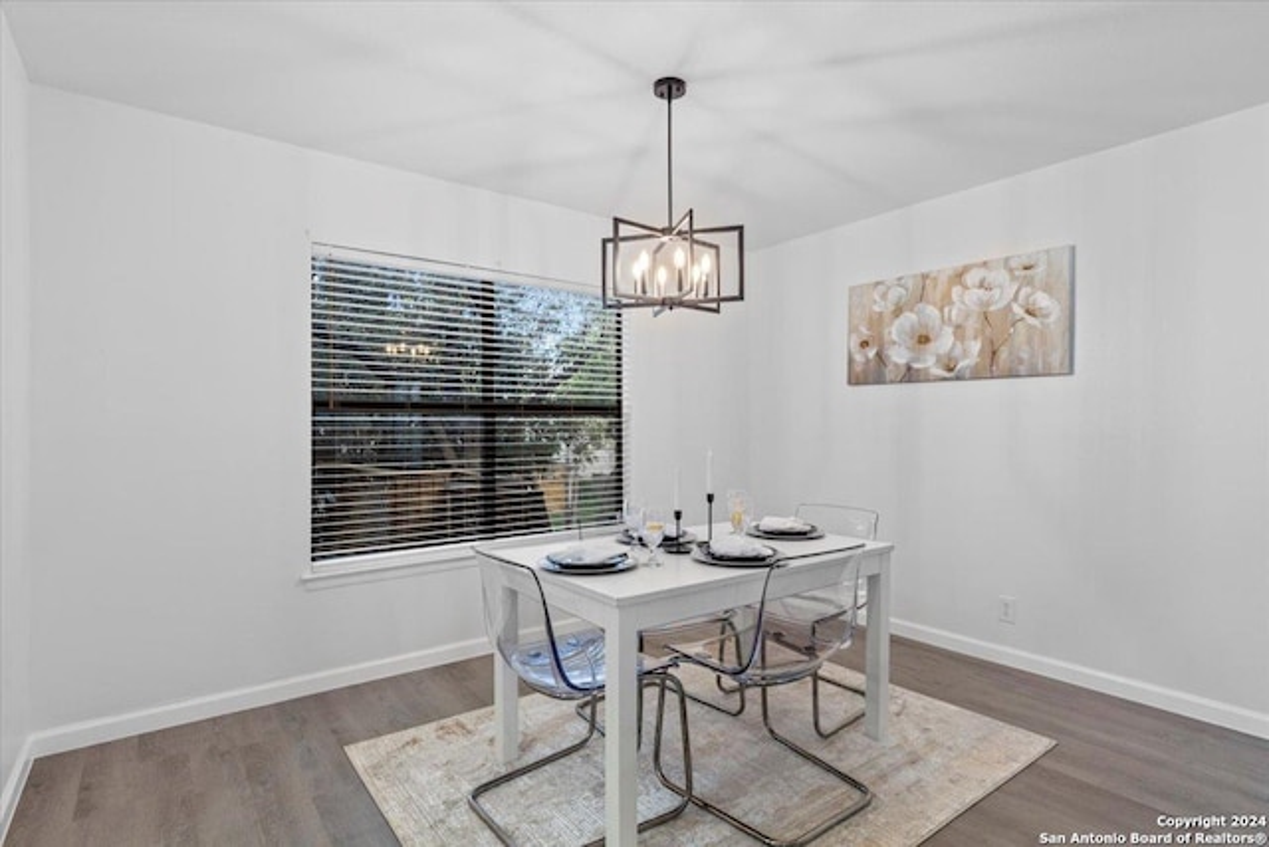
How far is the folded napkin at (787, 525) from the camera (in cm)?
278.7
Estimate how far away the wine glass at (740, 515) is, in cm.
276.4
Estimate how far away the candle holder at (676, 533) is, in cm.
252.0
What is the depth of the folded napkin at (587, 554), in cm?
222.6
